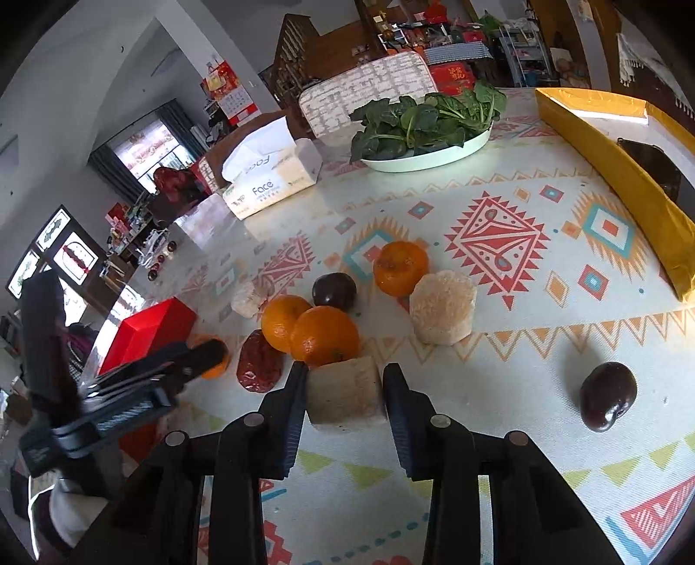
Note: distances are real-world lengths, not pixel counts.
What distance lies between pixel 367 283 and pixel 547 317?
116 mm

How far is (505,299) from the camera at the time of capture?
4.91 inches

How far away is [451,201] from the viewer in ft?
0.63

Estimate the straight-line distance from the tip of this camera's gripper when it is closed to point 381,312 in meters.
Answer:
0.05

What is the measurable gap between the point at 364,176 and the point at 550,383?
10.89 inches

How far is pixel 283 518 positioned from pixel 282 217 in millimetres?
309

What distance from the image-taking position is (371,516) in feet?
0.30

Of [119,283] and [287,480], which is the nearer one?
[287,480]

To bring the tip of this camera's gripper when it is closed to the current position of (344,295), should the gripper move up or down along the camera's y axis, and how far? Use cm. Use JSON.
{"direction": "up", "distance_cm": 3.9}

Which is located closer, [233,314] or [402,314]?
[402,314]

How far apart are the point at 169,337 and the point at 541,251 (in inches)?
12.99

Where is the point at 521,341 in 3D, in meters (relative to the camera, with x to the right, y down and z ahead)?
(0.087, 0.020, 0.108)

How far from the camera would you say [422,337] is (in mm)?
127

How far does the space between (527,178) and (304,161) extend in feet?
0.88

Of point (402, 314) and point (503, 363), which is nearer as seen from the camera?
point (503, 363)

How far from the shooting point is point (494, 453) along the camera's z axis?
61mm

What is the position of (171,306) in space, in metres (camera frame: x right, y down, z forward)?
(-0.185, 0.007, 0.245)

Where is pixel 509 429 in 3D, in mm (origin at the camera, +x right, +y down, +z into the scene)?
(71, 55, 88)

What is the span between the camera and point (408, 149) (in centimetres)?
23.3

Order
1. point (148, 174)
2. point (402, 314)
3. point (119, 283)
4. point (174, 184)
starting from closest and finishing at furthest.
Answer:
point (402, 314), point (174, 184), point (119, 283), point (148, 174)

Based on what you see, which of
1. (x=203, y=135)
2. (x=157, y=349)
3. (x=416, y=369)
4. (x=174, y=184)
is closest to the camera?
(x=416, y=369)

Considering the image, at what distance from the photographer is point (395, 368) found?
10.7 cm

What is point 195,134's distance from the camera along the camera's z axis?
5.01 m

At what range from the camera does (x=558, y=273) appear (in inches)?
4.51

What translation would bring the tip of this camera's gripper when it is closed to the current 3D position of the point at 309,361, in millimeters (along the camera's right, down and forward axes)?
(-18, -6, 0)

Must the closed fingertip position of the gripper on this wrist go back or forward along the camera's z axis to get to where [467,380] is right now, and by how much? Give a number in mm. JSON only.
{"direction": "back", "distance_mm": 18}

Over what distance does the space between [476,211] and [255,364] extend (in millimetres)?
185
